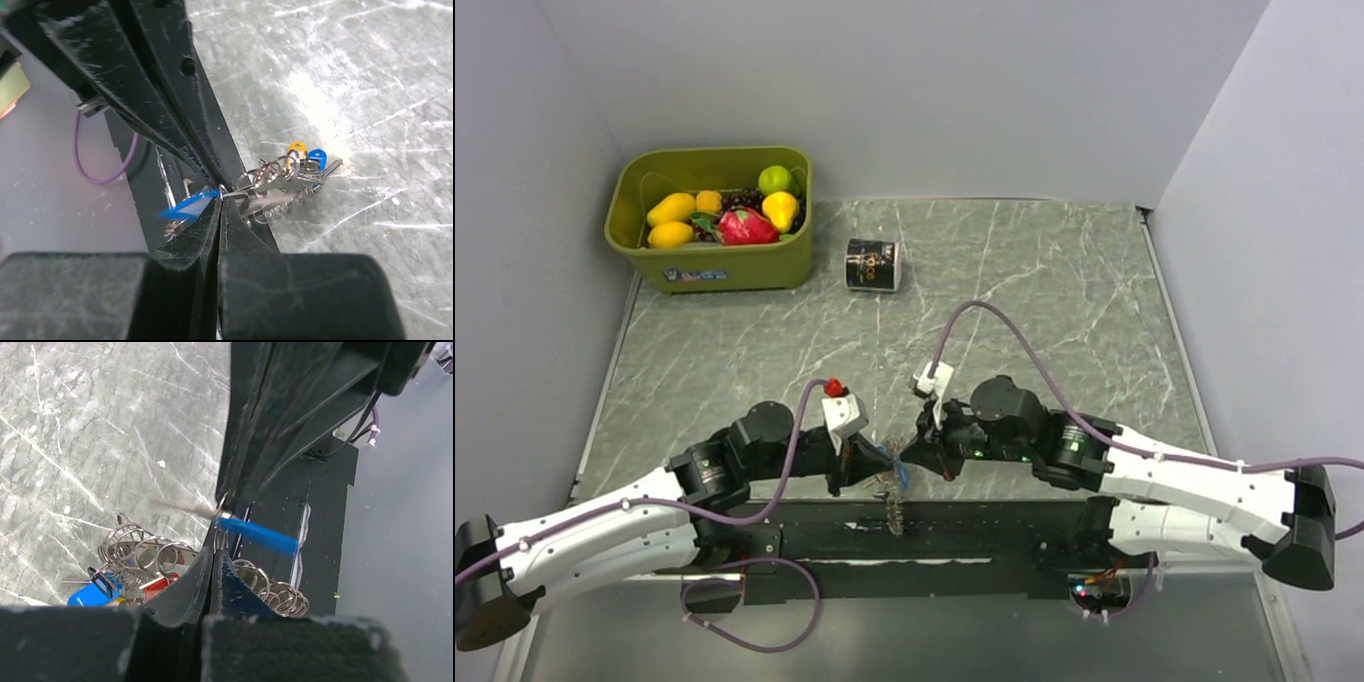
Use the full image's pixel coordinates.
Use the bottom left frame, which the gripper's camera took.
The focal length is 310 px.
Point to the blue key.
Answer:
(257,537)

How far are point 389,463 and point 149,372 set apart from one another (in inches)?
13.68

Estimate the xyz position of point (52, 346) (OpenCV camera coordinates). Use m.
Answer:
(-0.206, -0.196, 0.370)

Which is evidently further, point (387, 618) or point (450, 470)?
point (450, 470)

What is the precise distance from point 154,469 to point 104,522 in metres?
0.079

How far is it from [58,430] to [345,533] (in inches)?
13.29

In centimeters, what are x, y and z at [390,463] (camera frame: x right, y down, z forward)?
(23.3, -6.8, 44.0)

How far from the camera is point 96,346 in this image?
1.274 feet

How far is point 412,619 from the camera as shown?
0.345 meters

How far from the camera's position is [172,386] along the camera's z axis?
0.394m

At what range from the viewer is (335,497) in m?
0.385

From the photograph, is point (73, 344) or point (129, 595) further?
point (73, 344)

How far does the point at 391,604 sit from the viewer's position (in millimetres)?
346

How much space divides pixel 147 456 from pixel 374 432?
32.5 centimetres

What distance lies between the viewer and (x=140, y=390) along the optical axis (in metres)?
0.378

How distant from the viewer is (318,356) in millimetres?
87

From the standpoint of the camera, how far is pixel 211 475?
0.356m

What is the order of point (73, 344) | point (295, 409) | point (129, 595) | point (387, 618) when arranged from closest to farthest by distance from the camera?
point (295, 409) → point (129, 595) → point (387, 618) → point (73, 344)
